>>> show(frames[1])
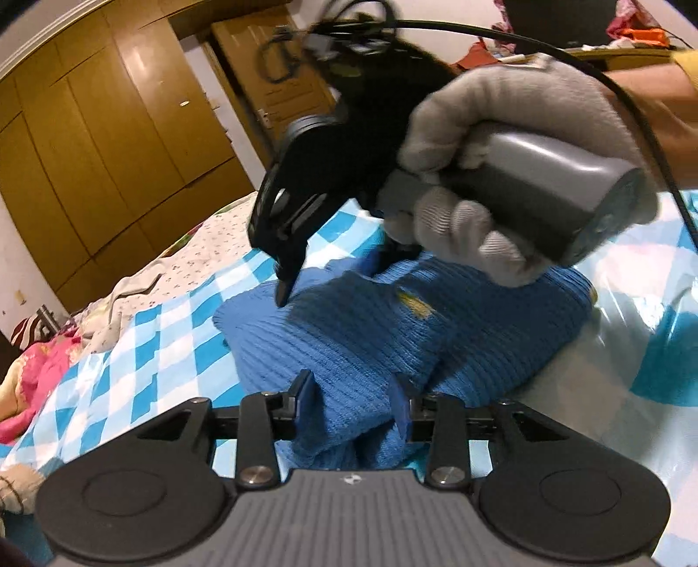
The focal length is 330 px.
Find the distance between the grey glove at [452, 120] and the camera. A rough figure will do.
11 centimetres

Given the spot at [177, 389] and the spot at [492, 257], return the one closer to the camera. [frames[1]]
the spot at [492, 257]

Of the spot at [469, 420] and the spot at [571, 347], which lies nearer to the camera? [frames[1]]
the spot at [469, 420]

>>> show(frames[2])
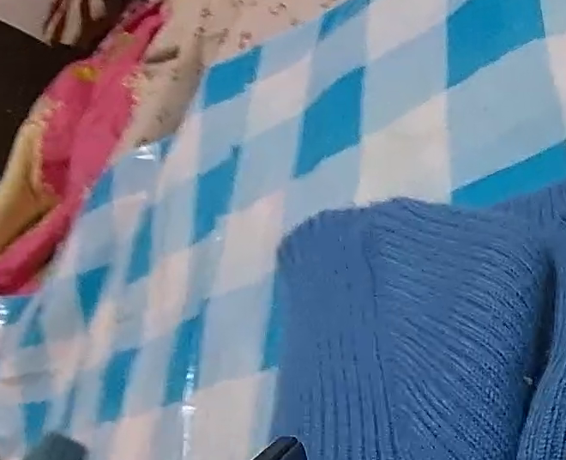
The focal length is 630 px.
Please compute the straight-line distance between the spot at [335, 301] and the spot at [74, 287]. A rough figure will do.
48 centimetres

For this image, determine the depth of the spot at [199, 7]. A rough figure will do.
67 centimetres

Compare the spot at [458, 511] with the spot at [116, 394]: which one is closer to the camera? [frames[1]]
the spot at [458, 511]

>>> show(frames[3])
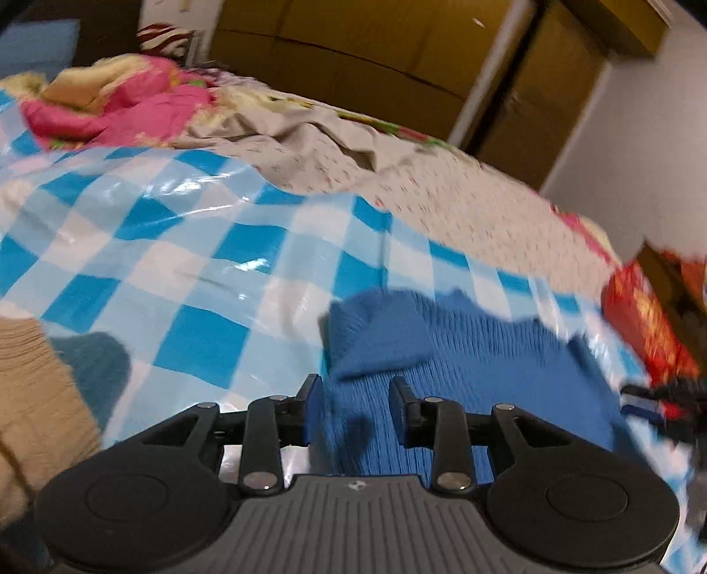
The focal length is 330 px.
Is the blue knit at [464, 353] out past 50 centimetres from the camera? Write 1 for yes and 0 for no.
0

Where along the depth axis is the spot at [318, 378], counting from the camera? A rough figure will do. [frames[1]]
15 centimetres

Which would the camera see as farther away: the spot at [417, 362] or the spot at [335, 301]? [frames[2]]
the spot at [335, 301]

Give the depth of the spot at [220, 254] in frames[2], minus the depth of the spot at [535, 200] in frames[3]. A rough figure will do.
-54 centimetres

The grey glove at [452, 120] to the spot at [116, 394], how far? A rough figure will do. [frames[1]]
47 centimetres

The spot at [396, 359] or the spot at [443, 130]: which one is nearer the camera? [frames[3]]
the spot at [396, 359]

